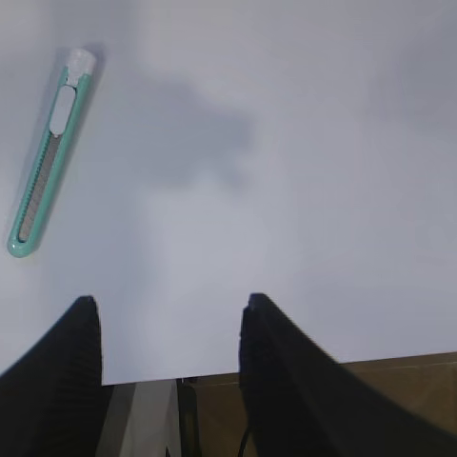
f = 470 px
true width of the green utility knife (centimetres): 1.5
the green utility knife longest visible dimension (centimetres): 12.8
